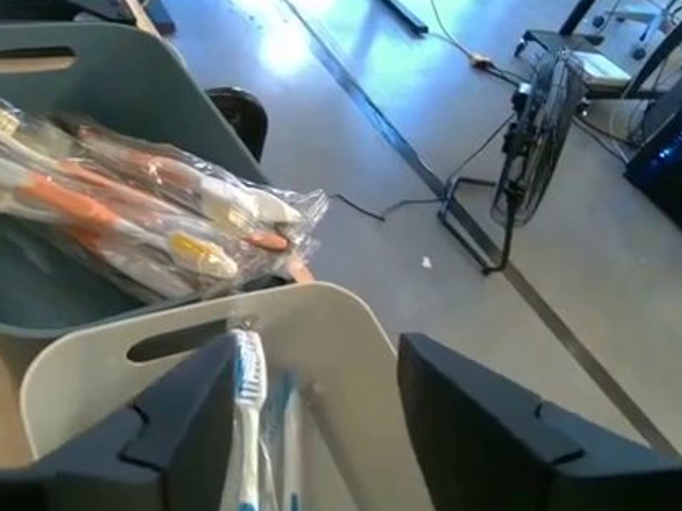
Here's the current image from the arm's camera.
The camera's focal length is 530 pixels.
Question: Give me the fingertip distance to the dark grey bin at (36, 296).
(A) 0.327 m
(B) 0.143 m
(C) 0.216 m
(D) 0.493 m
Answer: C

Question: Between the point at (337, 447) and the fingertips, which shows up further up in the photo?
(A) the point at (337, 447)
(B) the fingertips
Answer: B

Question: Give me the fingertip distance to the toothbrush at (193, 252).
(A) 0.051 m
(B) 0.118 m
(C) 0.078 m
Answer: B

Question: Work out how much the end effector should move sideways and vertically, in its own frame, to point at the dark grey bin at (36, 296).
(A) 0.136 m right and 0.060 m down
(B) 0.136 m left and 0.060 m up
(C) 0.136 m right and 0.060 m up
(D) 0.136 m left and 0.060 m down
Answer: D

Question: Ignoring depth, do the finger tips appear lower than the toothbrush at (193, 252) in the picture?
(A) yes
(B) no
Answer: A

